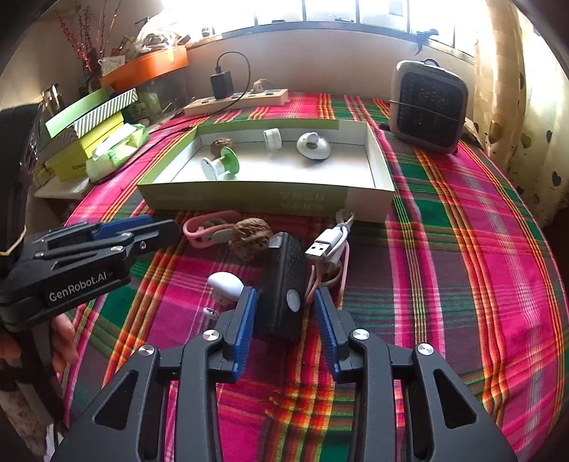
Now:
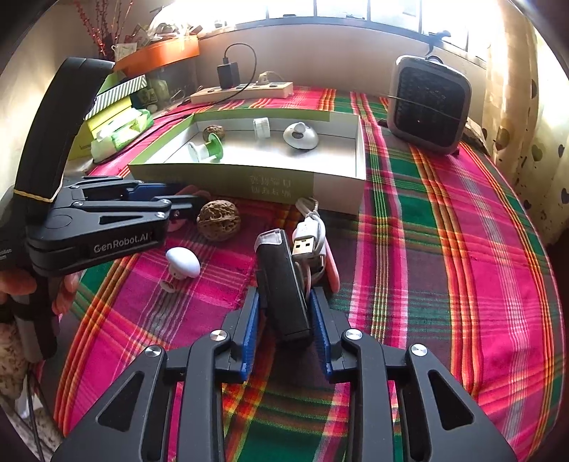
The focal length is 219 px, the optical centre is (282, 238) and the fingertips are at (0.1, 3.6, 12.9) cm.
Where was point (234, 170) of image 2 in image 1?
[257, 186]
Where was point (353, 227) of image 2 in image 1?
[383, 235]
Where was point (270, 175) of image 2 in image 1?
[300, 190]
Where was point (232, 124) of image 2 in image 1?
[238, 136]
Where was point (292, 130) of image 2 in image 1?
[305, 141]
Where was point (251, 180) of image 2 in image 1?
[281, 196]
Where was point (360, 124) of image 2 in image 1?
[370, 132]
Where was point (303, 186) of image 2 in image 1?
[333, 198]
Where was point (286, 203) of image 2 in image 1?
[316, 216]
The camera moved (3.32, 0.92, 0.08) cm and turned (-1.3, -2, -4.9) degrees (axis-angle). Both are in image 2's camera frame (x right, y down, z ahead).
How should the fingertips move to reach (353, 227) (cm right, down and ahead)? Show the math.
Match in image 1: (383, 235)
Lens distortion: too large to triangulate
Estimated depth ≈ 16.3 cm
Right of the camera ≈ 5.5 cm
Down from the camera ≈ -0.8 cm
Offset = (right, down, depth) - fingertips = (5.5, -0.8, 16.3) - (0.1, 3.6, 12.9) = (5.4, -4.4, 3.4) cm
Is that point where the fingertips would close? no
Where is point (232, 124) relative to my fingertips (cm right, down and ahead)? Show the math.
Match in image 1: (238, 136)
Lens distortion: too large to triangulate
Estimated depth ≈ 27.9 cm
Right of the camera ≈ -7.3 cm
Down from the camera ≈ -16.4 cm
Offset = (right, down, depth) - fingertips = (-7.3, -16.4, 27.9) - (0.1, 3.6, 12.9) = (-7.4, -20.0, 15.0) cm
Is that point where the fingertips would close? no
